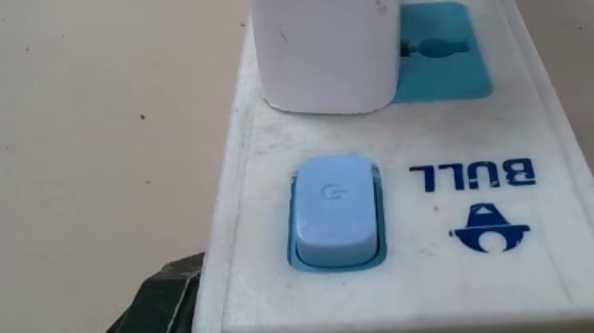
Which is horizontally closer to the image's right edge, the power strip or the blue switch?
A: the power strip
B: the blue switch
A
Looking at this photo's reflection in a mirror, which side of the picture is the power strip on, left or right?
A: right
B: left
B
